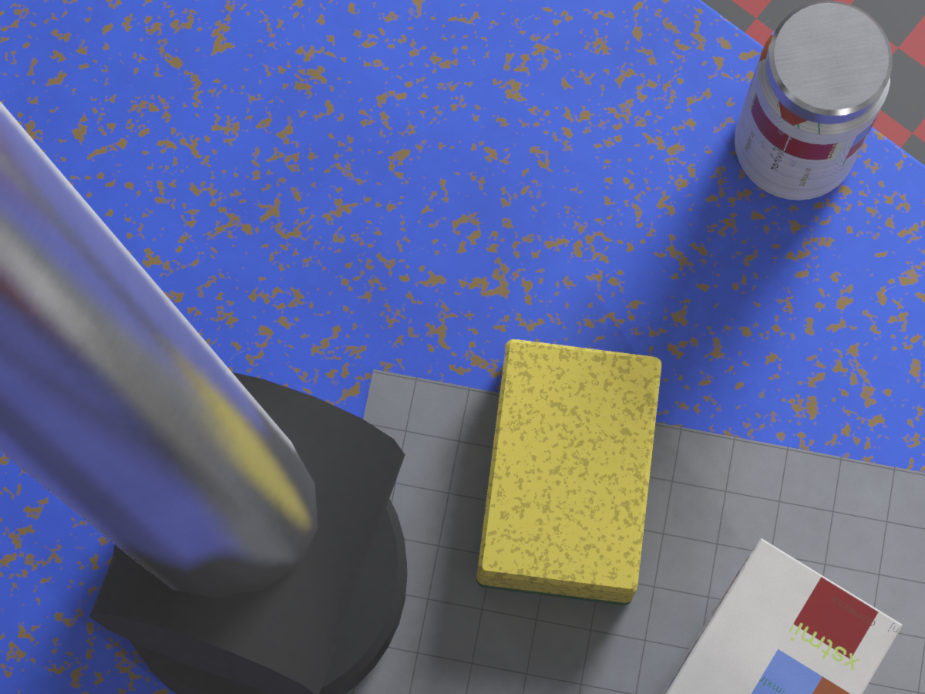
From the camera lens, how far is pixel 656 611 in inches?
46.67

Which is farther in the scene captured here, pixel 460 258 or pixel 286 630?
pixel 460 258

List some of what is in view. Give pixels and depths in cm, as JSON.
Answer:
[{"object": "jar", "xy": [813, 99], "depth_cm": 113.0}]

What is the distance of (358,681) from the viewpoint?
45.74 inches

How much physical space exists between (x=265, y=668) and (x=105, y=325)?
0.910 feet

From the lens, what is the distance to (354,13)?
1.265 meters

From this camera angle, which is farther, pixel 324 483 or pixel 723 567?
pixel 723 567

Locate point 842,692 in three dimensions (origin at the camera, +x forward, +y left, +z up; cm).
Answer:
(101.5, -15.4, -14.0)

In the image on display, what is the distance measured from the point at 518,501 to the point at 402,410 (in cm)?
8.3

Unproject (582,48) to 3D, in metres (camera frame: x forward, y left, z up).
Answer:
(1.262, -0.060, 0.151)

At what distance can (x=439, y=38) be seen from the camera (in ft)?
4.141

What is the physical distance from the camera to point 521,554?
1.157 m

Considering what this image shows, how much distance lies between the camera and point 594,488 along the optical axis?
1.165m

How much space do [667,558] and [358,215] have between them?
0.746 ft

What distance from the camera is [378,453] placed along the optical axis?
1.069 meters

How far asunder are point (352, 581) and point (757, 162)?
304 mm

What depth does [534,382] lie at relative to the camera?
117.9 centimetres
